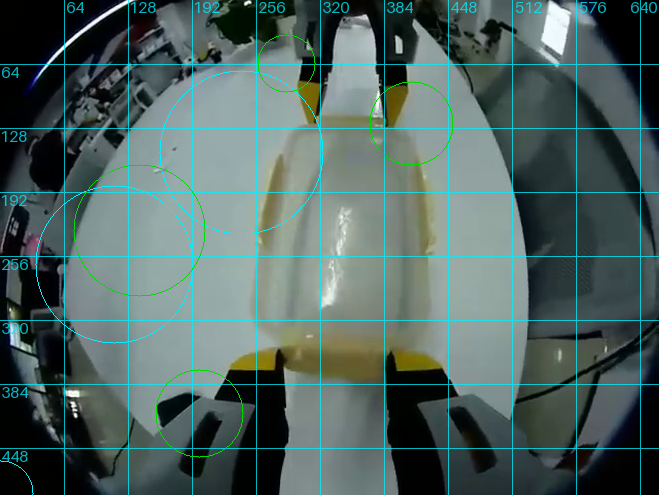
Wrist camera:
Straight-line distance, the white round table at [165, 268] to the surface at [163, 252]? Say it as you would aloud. twenty-seven millimetres
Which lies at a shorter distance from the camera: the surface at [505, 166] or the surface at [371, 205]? the surface at [371, 205]
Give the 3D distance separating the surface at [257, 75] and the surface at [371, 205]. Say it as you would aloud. five hundred two millimetres
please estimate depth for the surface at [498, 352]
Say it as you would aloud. one hundred fifty-four millimetres
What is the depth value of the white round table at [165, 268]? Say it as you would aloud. two hundred twenty-nine millimetres
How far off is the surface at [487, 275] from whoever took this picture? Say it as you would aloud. one hundred eighty-two millimetres
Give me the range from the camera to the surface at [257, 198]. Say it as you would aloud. two hundred forty-four millimetres
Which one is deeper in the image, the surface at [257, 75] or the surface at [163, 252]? the surface at [257, 75]
